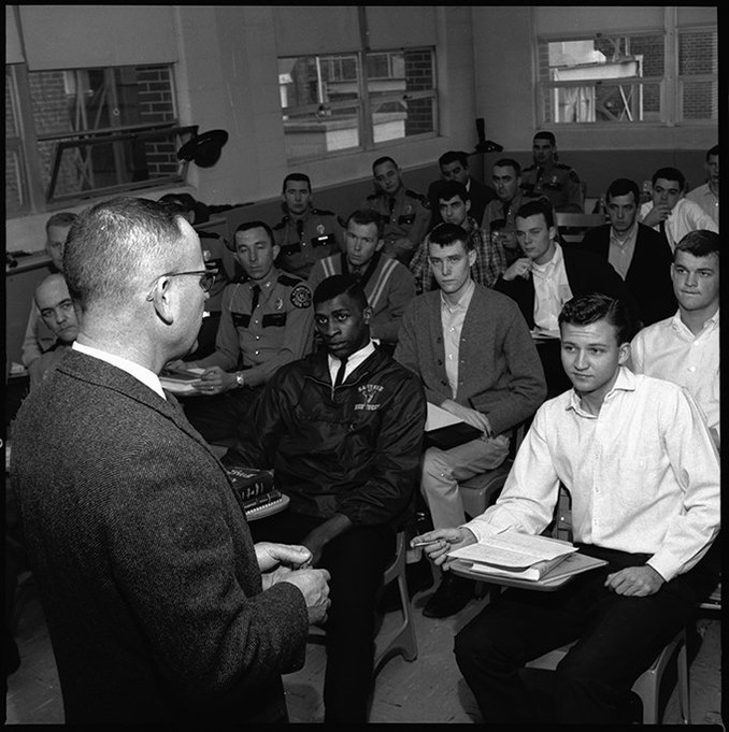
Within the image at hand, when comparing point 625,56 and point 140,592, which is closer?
point 140,592

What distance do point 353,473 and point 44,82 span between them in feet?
16.1

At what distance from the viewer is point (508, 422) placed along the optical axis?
391cm

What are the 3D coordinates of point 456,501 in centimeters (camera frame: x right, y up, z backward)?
(36, -53, -375)

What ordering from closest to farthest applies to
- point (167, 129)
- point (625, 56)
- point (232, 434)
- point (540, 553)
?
1. point (540, 553)
2. point (232, 434)
3. point (167, 129)
4. point (625, 56)

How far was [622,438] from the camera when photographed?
2.81 m

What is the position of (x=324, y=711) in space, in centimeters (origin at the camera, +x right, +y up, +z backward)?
(-13, -112, -309)

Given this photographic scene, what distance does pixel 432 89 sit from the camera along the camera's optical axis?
37.1 feet

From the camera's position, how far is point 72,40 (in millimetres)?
7008

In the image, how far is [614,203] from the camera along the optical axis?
18.2ft

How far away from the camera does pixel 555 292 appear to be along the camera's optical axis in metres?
4.96

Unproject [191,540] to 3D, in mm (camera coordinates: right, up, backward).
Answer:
(-270, -272, -1495)

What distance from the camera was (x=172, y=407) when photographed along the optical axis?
163cm

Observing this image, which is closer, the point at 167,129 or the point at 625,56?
the point at 167,129

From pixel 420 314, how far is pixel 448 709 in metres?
1.78

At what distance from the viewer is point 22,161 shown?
6828 millimetres

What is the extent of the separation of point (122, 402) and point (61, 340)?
9.26ft

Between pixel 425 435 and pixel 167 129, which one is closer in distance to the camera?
pixel 425 435

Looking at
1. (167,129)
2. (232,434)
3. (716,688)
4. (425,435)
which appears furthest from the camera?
(167,129)

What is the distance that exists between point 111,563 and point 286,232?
20.0 feet

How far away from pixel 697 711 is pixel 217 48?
22.7 ft

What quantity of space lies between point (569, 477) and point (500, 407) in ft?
3.34

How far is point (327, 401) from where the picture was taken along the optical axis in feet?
11.5
